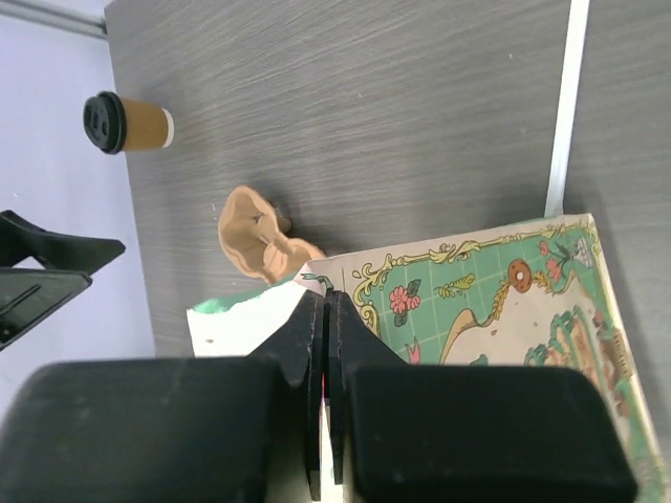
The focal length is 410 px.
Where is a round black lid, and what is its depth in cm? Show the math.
Location: (103, 109)
Endpoints: (104, 91), (104, 151)
Apparent span = 151 − 91 = 60 px
True span ≈ 8.2 cm
Depth = focal length × true span / apparent span = 410 × 8.2 / 60 = 56.0 cm
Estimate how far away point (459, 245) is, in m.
0.20
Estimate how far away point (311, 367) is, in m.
0.08
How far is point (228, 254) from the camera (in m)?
0.54
